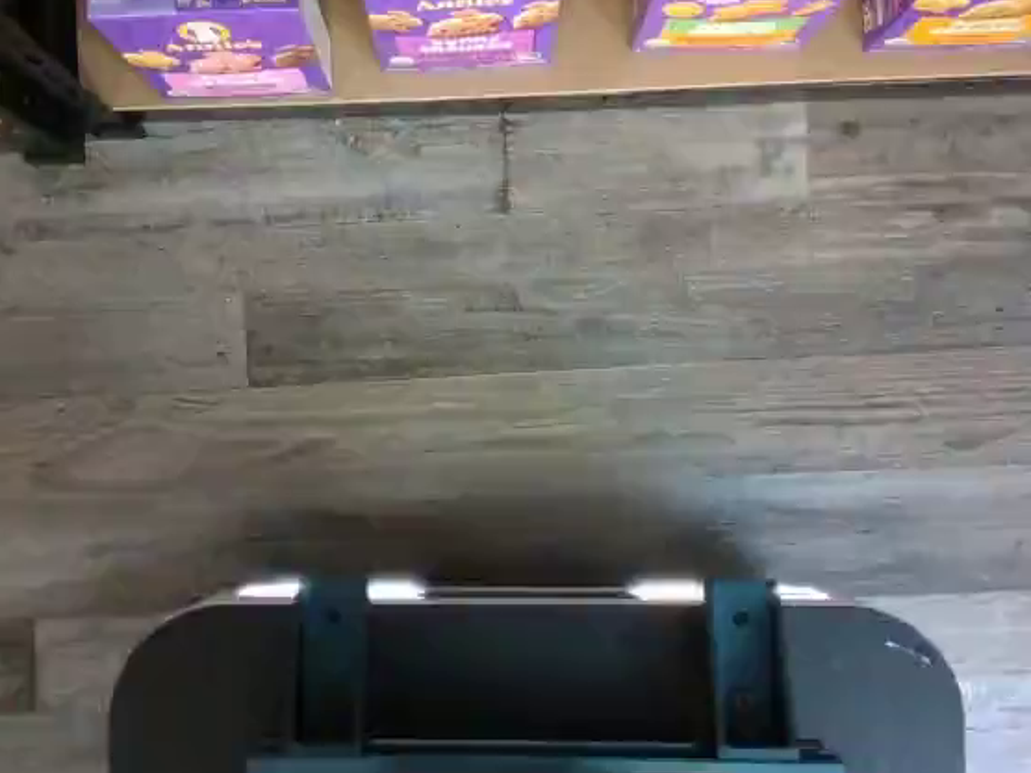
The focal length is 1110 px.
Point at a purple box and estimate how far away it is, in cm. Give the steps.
Position in the image: (432, 17)
Endpoints: (369, 21), (557, 21)
Apparent size = 557 − 369 = 188 px
Physical size ≈ 13.8 cm
Distance = focal length × physical size / apparent size = 1110 × 13.8 / 188 = 81.5 cm
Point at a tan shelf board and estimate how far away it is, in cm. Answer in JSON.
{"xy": [594, 62], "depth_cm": 92.4}
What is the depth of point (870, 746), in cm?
64.7
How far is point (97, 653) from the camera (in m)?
0.994
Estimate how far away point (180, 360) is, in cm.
99.9
